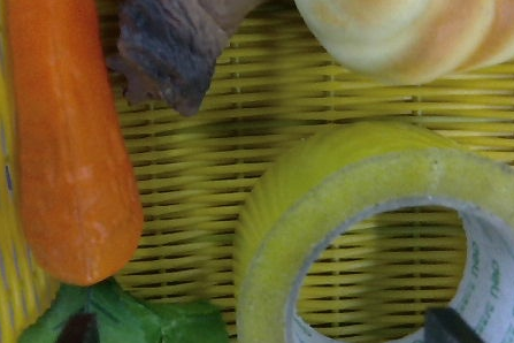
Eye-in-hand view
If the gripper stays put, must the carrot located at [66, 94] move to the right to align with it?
yes
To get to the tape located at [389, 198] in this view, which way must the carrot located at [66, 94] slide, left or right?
right
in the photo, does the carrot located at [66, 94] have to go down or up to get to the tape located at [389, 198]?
down
